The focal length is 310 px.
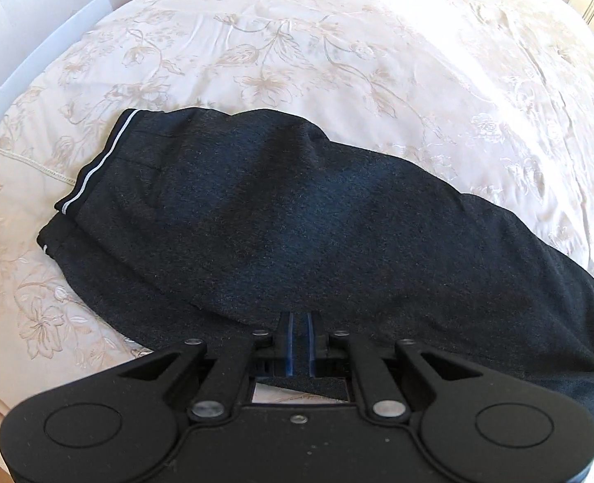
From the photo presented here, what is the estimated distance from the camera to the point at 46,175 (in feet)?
0.846

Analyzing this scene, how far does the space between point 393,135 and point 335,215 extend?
0.121m

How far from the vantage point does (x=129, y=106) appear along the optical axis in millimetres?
295

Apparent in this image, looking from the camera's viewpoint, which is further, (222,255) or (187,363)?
(222,255)

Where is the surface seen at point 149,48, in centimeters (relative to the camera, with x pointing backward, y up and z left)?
(-32.8, 27.1, 20.6)

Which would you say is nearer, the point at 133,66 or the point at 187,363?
the point at 187,363

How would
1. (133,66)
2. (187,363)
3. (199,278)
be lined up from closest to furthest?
(187,363), (199,278), (133,66)

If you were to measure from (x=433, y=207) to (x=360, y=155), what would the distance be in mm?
86

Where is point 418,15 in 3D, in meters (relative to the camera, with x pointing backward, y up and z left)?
(-0.423, 0.429, -0.227)

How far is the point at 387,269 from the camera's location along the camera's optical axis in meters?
0.253

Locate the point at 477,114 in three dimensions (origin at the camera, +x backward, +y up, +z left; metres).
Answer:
(-0.332, 0.172, -0.241)

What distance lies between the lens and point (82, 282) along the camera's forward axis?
216 millimetres

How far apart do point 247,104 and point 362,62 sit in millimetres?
168

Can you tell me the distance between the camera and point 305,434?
0.052m

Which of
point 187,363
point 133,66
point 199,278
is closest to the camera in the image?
point 187,363

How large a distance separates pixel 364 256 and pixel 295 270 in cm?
6.0

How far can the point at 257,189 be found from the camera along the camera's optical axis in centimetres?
25.7

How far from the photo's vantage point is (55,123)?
0.282m

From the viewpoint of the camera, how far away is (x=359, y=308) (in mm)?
240

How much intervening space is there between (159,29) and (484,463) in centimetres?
53.5

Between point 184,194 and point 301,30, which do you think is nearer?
point 184,194

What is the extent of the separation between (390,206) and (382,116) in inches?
4.50

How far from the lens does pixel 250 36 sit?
0.342 metres
